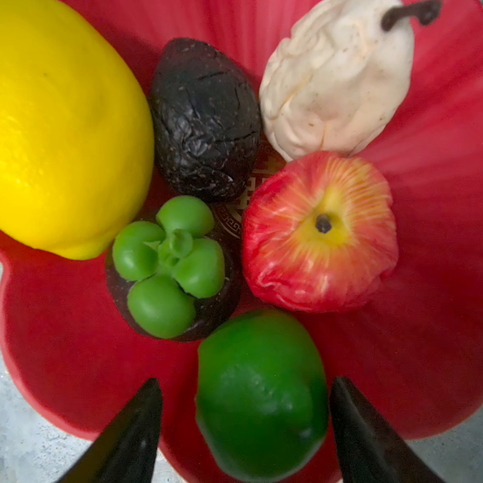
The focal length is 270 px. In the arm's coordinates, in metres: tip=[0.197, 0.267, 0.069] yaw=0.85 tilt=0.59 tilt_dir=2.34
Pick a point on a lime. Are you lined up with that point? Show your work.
Lime: pixel (260, 397)
Where the gripper would land: (243, 393)
Error right in the image ~ 0.005 m
Error up in the image ~ 0.004 m
Image right, in the arm's axes = (cos(yaw), sin(yaw)) = (cos(0.85), sin(0.85)) = (0.660, 0.751)
Image up, in the arm's axes = (-sin(yaw), cos(yaw)) = (-0.751, 0.660)
Move = error right * image right + error up * image up = 0.005 * (0.660, 0.751) + 0.004 * (-0.751, 0.660) = (0.000, 0.006) m
Target = tip + move = (0.197, 0.267) + (0.000, 0.006) = (0.197, 0.273) m
Distance to move = sqrt(0.000**2 + 0.006**2) = 0.006 m
Lined up (within 0.02 m)? 0.006 < 0.02, so yes
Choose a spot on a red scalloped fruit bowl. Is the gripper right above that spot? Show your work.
Red scalloped fruit bowl: pixel (454, 209)
Where the gripper would land: (243, 393)
Error right in the image ~ 0.113 m
Error up in the image ~ 0.071 m
Image right, in the arm's axes = (cos(yaw), sin(yaw)) = (cos(0.85), sin(0.85)) = (0.660, 0.751)
Image up, in the arm's axes = (-sin(yaw), cos(yaw)) = (-0.751, 0.660)
Move = error right * image right + error up * image up = 0.113 * (0.660, 0.751) + 0.071 * (-0.751, 0.660) = (0.021, 0.132) m
Target = tip + move = (0.197, 0.267) + (0.021, 0.132) = (0.218, 0.399) m
Distance to move = sqrt(0.021**2 + 0.132**2) = 0.134 m
Lined up (within 0.02 m)? 0.134 >= 0.02, so no
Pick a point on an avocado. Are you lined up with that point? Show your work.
Avocado: pixel (203, 122)
Where the gripper would land: (243, 393)
Error right in the image ~ -0.017 m
Error up in the image ~ 0.097 m
Image right, in the arm's axes = (cos(yaw), sin(yaw)) = (cos(0.85), sin(0.85)) = (0.660, 0.751)
Image up, in the arm's axes = (-sin(yaw), cos(yaw)) = (-0.751, 0.660)
Move = error right * image right + error up * image up = -0.017 * (0.660, 0.751) + 0.097 * (-0.751, 0.660) = (-0.084, 0.051) m
Target = tip + move = (0.197, 0.267) + (-0.084, 0.051) = (0.113, 0.318) m
Distance to move = sqrt((-0.084)**2 + 0.051**2) = 0.098 m
Lined up (within 0.02 m)? 0.098 >= 0.02, so no
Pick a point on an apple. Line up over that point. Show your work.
Apple: pixel (318, 234)
Where the gripper would land: (243, 393)
Error right in the image ~ 0.027 m
Error up in the image ~ 0.053 m
Image right, in the arm's axes = (cos(yaw), sin(yaw)) = (cos(0.85), sin(0.85)) = (0.660, 0.751)
Image up, in the arm's axes = (-sin(yaw), cos(yaw)) = (-0.751, 0.660)
Move = error right * image right + error up * image up = 0.027 * (0.660, 0.751) + 0.053 * (-0.751, 0.660) = (-0.022, 0.055) m
Target = tip + move = (0.197, 0.267) + (-0.022, 0.055) = (0.175, 0.322) m
Distance to move = sqrt((-0.022)**2 + 0.055**2) = 0.059 m
Lined up before moving (within 0.02 m)? 0.059 >= 0.02, so no
